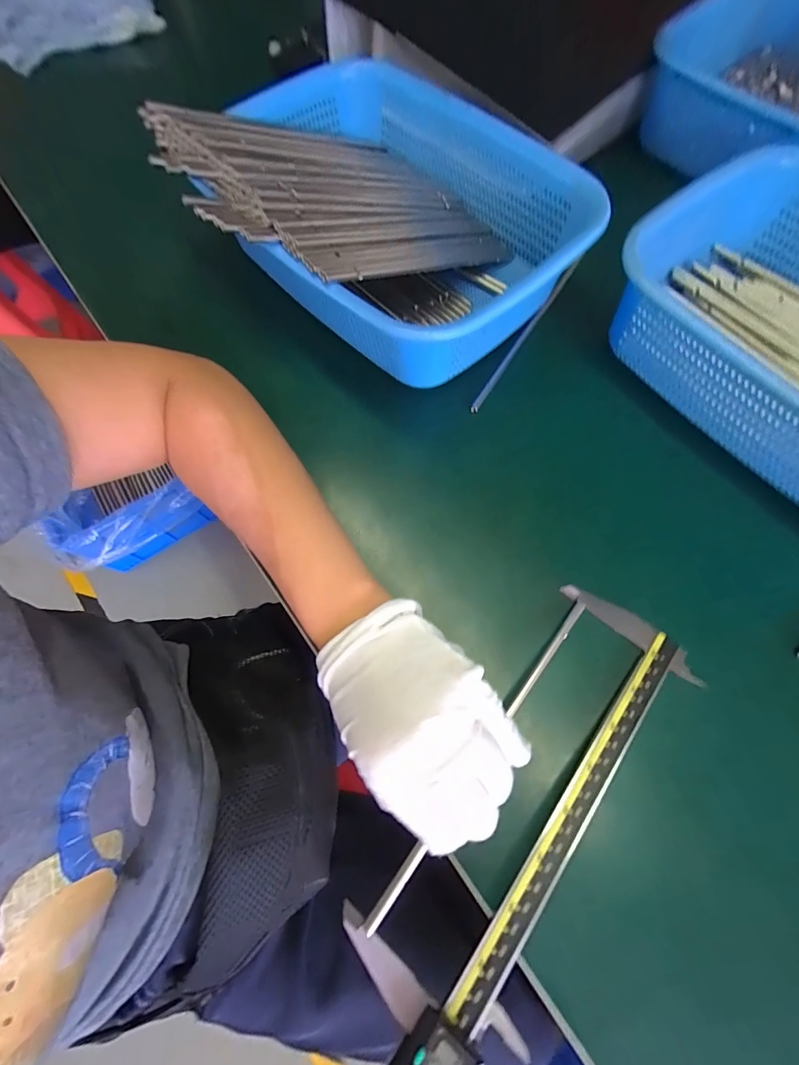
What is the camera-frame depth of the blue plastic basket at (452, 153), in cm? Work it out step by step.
Edges: (233, 105), (519, 331)
Physical size parallel to the image plane ≈ 27.1 cm
Size in the image = √((519 − 233)² + (331 − 105)²) = 365 px
Focal length ≈ 410 px
Depth = focal length × physical size / size in the image = 410 × 27.1 / 365 = 30.4 cm
